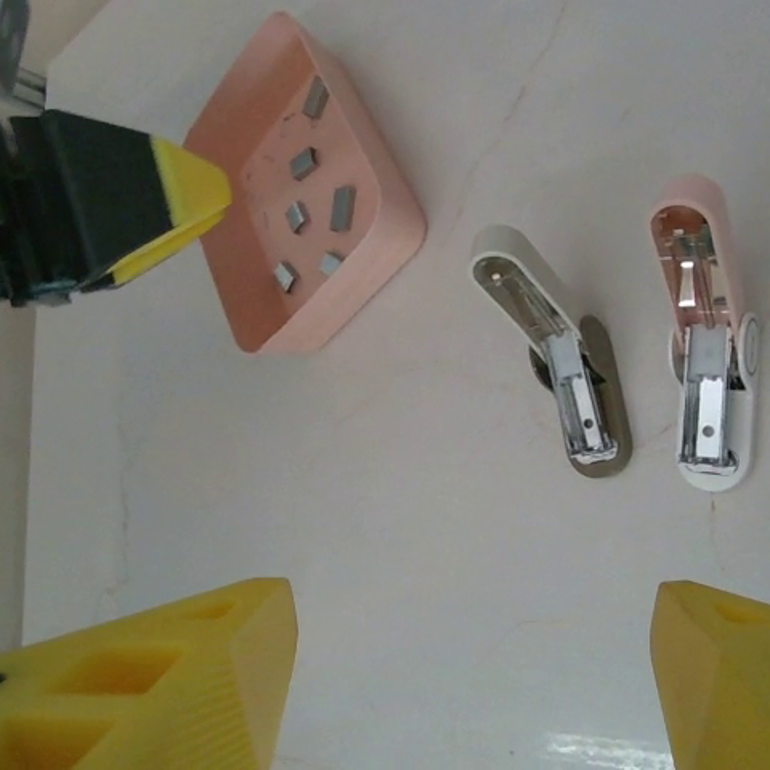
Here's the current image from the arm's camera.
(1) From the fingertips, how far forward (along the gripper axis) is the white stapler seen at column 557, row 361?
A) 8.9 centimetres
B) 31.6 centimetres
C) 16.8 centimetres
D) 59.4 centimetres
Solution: C
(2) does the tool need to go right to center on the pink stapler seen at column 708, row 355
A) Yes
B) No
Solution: A
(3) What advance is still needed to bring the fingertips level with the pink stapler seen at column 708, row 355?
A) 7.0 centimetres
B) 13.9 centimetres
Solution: B
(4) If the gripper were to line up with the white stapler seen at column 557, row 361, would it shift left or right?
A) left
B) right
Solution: B
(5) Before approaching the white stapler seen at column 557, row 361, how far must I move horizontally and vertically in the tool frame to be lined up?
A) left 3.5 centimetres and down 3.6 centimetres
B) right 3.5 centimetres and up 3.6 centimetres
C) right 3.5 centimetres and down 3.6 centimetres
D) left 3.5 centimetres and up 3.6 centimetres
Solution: C
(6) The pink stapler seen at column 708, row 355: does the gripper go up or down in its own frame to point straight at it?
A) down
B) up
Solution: A
